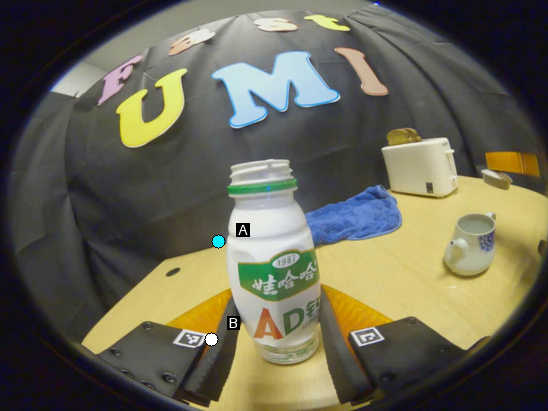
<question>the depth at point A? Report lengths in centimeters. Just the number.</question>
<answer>60.7</answer>
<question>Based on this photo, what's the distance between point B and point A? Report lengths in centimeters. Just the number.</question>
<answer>57.2</answer>
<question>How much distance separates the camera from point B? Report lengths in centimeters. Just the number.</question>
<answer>6.4</answer>
